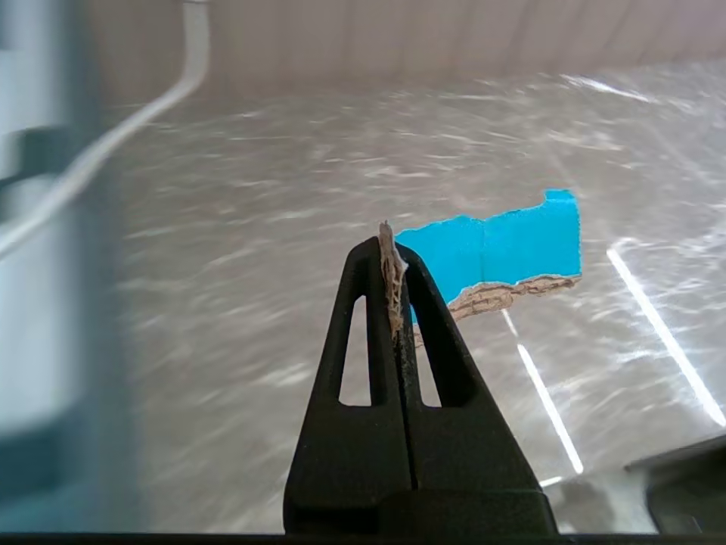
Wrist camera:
Looking at this photo, what's the depth of the grey marble counter at (234, 288)? A rough figure will do. Don't use digits. -> seventeen inches
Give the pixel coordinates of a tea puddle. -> no tea puddle visible
